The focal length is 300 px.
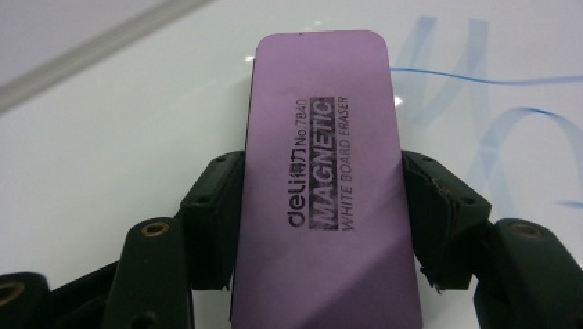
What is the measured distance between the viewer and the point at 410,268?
0.075 meters

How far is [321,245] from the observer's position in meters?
0.078

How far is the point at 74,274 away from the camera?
0.115 m

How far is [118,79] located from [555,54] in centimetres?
21.3

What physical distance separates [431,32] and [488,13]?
33 millimetres

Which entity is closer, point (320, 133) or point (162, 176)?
point (320, 133)

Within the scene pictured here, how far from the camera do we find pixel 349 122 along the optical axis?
9.0cm

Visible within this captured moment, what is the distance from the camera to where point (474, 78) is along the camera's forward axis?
138 millimetres

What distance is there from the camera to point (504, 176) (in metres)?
0.118

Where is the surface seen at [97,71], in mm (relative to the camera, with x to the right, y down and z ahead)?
(-101, -49, 155)

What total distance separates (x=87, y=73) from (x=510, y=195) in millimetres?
203

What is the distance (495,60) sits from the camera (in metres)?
0.141

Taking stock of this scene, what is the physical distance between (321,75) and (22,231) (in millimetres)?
137

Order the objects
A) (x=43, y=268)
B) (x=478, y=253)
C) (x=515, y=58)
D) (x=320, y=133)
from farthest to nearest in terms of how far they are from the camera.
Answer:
(x=515, y=58)
(x=43, y=268)
(x=320, y=133)
(x=478, y=253)

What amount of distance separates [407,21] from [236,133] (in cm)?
10.6

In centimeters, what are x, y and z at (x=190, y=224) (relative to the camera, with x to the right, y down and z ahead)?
(-2.3, 1.4, 6.8)

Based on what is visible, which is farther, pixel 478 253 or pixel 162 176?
pixel 162 176

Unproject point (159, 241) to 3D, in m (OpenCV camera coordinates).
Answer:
(-0.027, 0.016, 0.061)

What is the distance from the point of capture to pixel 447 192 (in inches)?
2.70

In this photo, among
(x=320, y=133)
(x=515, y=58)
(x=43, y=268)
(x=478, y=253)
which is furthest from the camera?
(x=515, y=58)

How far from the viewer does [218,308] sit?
0.336 feet

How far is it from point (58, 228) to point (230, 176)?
9.5 centimetres
